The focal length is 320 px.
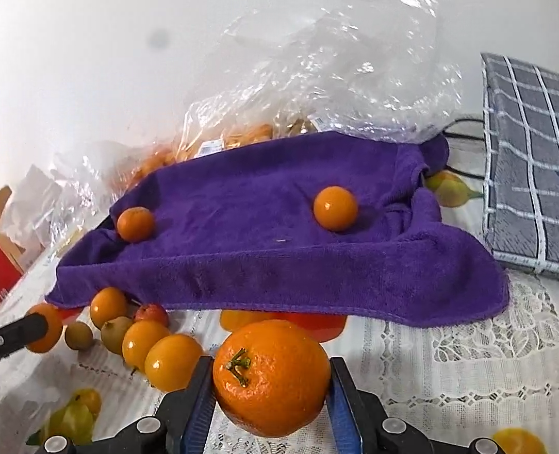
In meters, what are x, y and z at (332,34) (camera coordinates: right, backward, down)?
(0.062, -0.320, -0.230)

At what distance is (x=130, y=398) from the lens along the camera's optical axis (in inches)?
6.26

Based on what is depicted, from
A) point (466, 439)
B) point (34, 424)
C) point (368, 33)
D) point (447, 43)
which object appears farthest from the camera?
point (447, 43)

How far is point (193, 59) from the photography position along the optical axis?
0.49m

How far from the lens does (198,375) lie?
9.6 centimetres

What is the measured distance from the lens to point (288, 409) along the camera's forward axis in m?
0.09

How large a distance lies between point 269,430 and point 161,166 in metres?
0.50

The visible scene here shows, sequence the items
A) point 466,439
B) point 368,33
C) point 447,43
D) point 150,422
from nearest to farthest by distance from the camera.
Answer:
1. point 150,422
2. point 466,439
3. point 368,33
4. point 447,43

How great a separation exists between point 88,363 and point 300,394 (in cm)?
19.2

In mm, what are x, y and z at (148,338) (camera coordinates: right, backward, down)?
(-77, -166, 63)

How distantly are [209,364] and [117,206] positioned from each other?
312 mm

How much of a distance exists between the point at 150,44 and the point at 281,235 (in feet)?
1.60

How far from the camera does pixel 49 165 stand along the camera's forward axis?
0.69m

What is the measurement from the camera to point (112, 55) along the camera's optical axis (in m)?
0.51

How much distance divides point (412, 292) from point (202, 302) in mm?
136

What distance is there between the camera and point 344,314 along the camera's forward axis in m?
0.17

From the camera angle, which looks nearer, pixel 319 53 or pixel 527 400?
pixel 527 400

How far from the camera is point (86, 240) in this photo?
304 mm

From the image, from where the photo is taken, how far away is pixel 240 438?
12.3 cm

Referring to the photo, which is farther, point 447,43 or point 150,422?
point 447,43

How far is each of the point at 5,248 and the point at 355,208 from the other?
89.9 centimetres

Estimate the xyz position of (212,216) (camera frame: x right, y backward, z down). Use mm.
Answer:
(-66, -312, -11)

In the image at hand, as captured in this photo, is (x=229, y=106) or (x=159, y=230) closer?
(x=159, y=230)
